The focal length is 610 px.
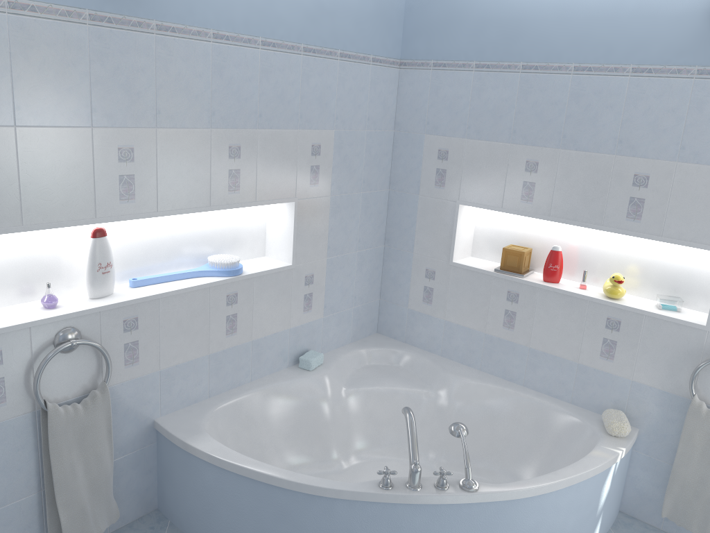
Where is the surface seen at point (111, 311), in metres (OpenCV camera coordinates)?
(-0.93, 0.17, 2.36)

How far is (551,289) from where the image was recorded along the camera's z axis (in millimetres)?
3008

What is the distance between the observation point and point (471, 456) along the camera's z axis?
3.15 m

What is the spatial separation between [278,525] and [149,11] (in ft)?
6.45

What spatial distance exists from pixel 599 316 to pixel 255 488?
1.73m

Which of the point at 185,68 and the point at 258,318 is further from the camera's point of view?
the point at 258,318

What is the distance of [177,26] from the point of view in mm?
2302

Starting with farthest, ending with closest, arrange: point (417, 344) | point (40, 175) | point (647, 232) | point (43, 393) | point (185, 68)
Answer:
point (417, 344)
point (647, 232)
point (185, 68)
point (43, 393)
point (40, 175)

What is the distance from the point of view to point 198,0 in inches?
92.4

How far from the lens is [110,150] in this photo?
2210mm

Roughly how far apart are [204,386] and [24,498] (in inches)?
32.1

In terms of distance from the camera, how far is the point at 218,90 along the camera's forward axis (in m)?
2.51

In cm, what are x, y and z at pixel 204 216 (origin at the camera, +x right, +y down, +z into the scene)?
(-69, -23, 283)

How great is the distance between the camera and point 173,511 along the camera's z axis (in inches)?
104

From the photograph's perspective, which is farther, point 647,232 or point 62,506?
point 647,232

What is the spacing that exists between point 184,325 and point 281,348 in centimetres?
64

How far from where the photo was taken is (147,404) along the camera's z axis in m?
2.58

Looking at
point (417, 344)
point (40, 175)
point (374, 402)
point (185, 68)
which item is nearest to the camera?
point (40, 175)

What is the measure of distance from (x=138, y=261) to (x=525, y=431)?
2.02m

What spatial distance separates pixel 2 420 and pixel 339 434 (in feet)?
5.13

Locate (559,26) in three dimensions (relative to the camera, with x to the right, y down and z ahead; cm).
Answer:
(93, -109, 279)

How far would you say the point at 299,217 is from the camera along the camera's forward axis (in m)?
3.03

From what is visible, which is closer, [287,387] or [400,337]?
[287,387]
